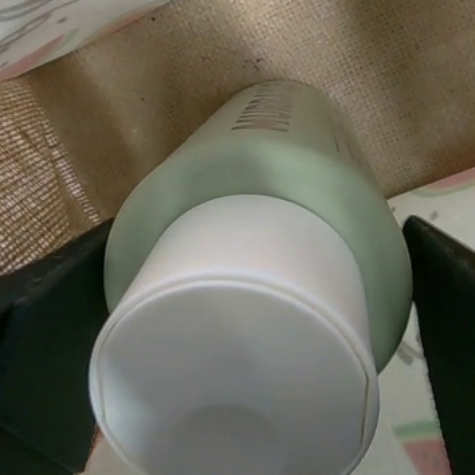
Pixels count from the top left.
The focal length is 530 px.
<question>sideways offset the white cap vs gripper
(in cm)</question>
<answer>left 0.4</answer>
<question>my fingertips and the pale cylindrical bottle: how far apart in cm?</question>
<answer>7.2</answer>
